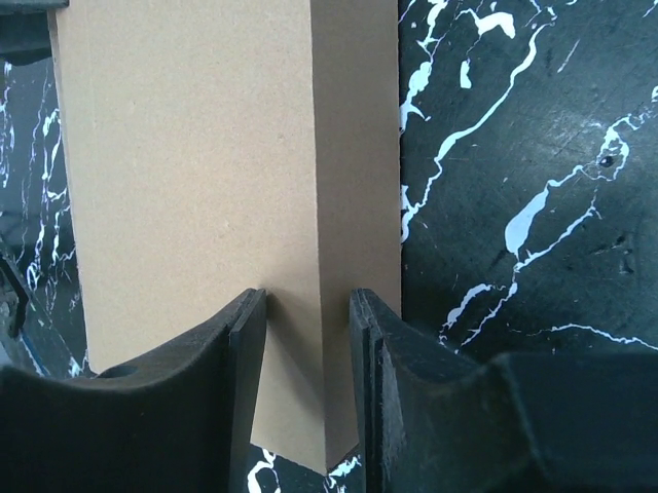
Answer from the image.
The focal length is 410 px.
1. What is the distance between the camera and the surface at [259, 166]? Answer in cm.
14.4 cm
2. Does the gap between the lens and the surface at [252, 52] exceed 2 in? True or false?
true
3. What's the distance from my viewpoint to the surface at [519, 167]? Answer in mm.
155 mm
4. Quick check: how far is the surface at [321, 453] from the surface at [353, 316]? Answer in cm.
5.3 cm
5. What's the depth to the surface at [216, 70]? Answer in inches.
6.0 in
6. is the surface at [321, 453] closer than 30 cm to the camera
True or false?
true
